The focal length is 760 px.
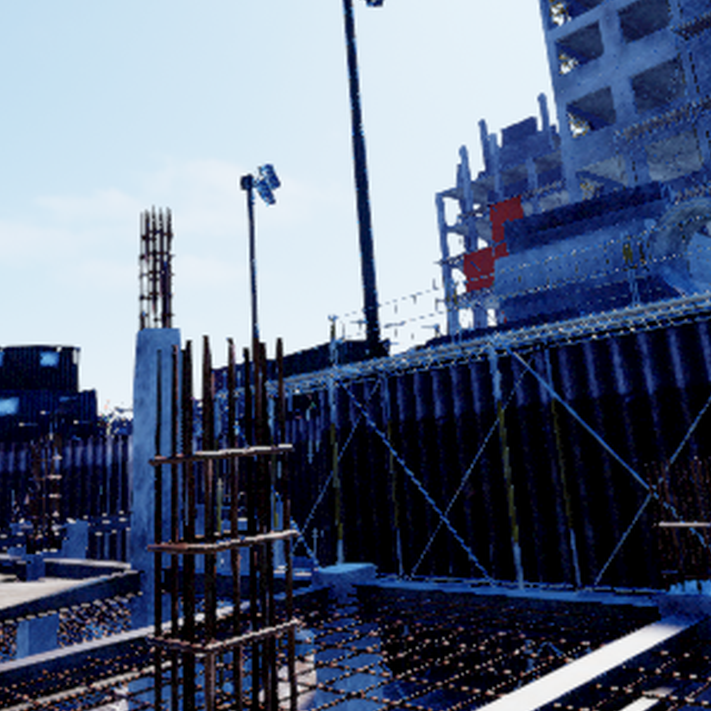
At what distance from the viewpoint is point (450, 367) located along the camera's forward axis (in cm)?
1500

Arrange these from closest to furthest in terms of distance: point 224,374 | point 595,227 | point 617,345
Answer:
point 617,345, point 595,227, point 224,374

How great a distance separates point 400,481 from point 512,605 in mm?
7353

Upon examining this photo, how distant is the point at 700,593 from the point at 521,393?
22.4 feet

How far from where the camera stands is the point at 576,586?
12.8 meters

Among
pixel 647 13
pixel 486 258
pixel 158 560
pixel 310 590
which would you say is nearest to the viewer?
pixel 158 560

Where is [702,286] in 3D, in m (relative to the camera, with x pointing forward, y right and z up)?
(16.72, 7.93, 1.64)

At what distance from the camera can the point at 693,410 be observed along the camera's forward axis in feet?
37.4

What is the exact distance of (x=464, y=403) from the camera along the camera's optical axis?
14785mm

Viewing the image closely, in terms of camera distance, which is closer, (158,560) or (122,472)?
(158,560)

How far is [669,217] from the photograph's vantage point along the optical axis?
12.1 m

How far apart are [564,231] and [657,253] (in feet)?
16.9

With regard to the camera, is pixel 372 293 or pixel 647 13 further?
pixel 647 13

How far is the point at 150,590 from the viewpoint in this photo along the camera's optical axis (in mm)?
14195

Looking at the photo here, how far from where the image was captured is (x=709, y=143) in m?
33.8

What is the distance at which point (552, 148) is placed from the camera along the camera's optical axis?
73.4m

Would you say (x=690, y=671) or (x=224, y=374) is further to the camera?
(x=224, y=374)

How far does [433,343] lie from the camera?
1714 cm

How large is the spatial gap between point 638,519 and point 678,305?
352 centimetres

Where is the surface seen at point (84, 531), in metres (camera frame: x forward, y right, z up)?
(28.91, -9.23, -5.68)

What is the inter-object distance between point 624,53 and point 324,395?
29.7 m

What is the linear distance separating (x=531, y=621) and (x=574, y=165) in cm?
3521

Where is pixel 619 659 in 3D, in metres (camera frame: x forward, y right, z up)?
(5.94, 1.96, -2.14)
